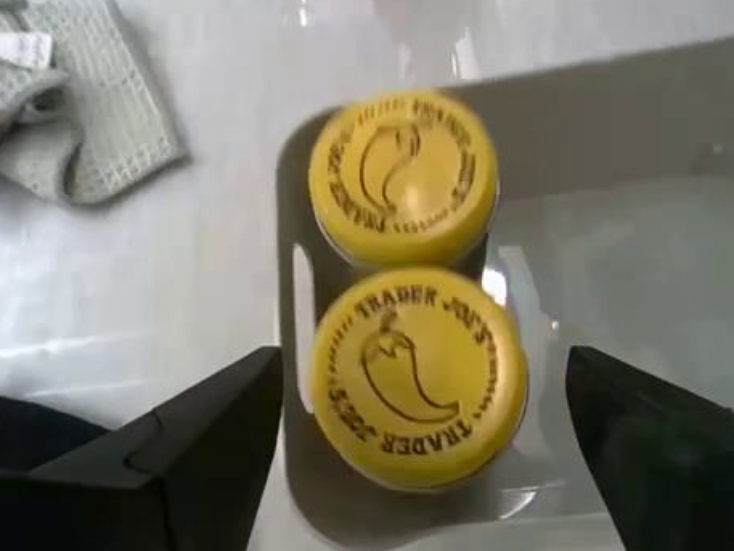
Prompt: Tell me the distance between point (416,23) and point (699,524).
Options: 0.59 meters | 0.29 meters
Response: 0.29 meters

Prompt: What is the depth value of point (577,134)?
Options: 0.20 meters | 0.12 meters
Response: 0.20 meters

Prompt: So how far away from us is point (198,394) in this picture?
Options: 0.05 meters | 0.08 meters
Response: 0.08 meters

